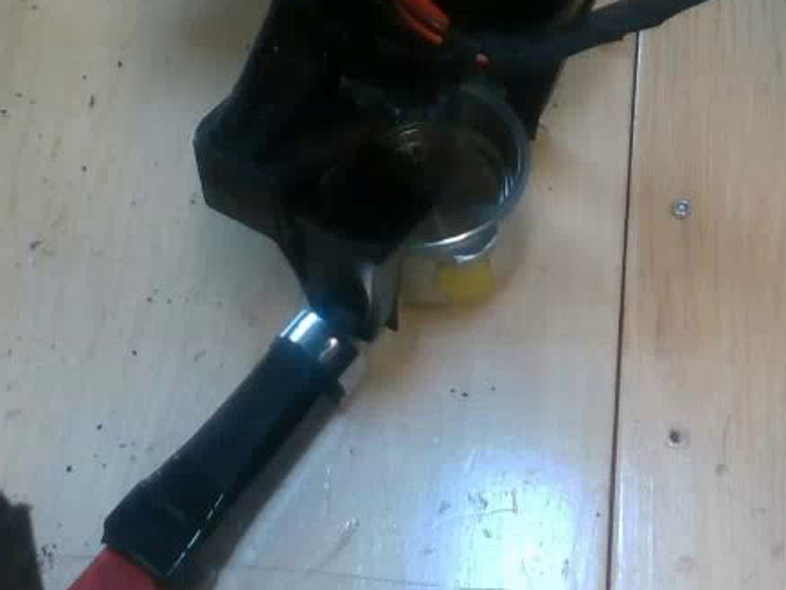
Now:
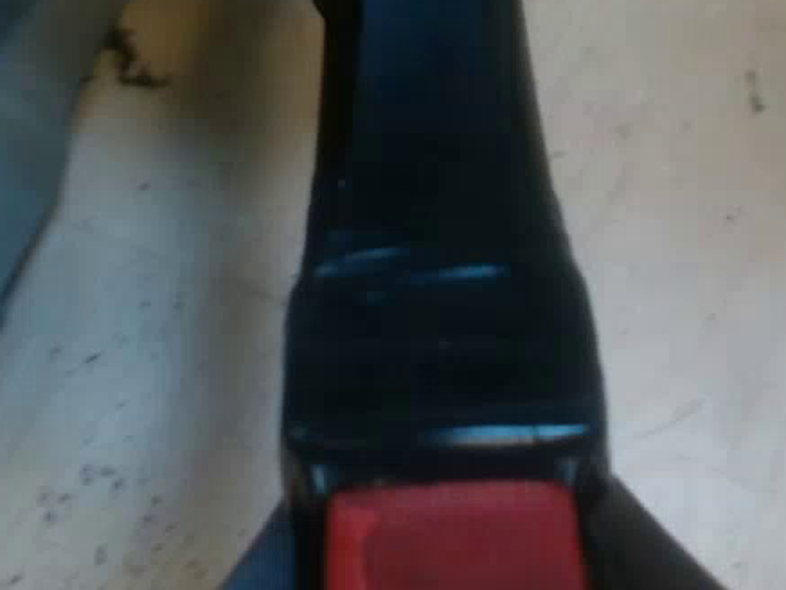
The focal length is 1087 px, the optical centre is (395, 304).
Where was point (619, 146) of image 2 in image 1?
[243, 333]
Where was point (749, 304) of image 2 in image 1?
[376, 433]
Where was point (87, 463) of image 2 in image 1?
out of view
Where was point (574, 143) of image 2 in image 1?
[205, 342]
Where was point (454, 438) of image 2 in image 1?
out of view
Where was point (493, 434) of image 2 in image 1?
out of view
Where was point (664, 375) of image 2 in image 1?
[317, 516]
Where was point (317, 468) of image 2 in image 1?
moved
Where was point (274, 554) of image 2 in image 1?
on the gripper
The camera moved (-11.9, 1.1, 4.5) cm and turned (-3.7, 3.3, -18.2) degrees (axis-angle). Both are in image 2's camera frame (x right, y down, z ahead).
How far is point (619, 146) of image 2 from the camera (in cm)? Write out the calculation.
Same point in image 1: (243, 333)
Lens distortion: small
Without the rotation = (243, 333) rotated by (3.7, -3.3, 18.2) degrees = (189, 204)
Shift in x = 189 - 619 = -430 px
Pixels from centre = 189 - 395 = -206 px
Depth = (focal length · move right - pixels from centre · move ahead) / shift = (1087 · (-11.9) - (-206) · 4.5) / (-430) = (-12935.3 - (-927)) / (-430) = -12008.3 / (-430) = 27.9 cm
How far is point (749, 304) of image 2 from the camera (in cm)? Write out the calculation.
Same point in image 1: (376, 433)
Lens distortion: small
Without the rotation = (376, 433) rotated by (3.7, -3.3, 18.2) degrees = (286, 342)
Shift in x = 286 - 749 = -463 px
Pixels from centre = 286 - 395 = -109 px
Depth = (focal length · move right - pixels from centre · move ahead) / shift = (1087 · (-11.9) - (-109) · 4.5) / (-463) = (-12935.3 - (-490.5)) / (-463) = -12444.8 / (-463) = 26.9 cm
